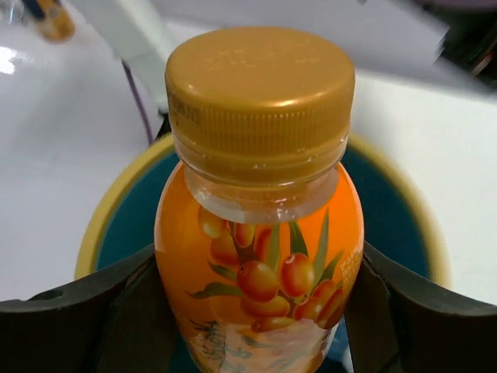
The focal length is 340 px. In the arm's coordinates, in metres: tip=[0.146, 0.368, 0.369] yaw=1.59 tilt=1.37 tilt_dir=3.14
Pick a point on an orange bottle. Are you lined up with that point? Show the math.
Orange bottle: at (258, 244)
Spot straight below the gripper: (265, 234)
Offset right in the picture ≈ -0.005 m
Offset up in the picture ≈ -0.027 m
Picture right, in the arm's axes = (cos(yaw), sin(yaw)) = (cos(1.59), sin(1.59)) = (-0.019, 1.000)
Picture up, in the arm's axes = (-sin(yaw), cos(yaw)) = (-1.000, -0.019)
Move = offset right × picture right + offset up × picture up = -0.005 × (-0.019, 1.000) + (-0.027) × (-1.000, -0.019) = (0.027, -0.004) m
Target = tip + move = (0.146, 0.368) + (0.027, -0.004) = (0.173, 0.364) m
Distance to move = √(0.027² + (-0.004)²) = 0.027 m
Lined up (within 0.02 m)? 0.027 ≥ 0.02, so no
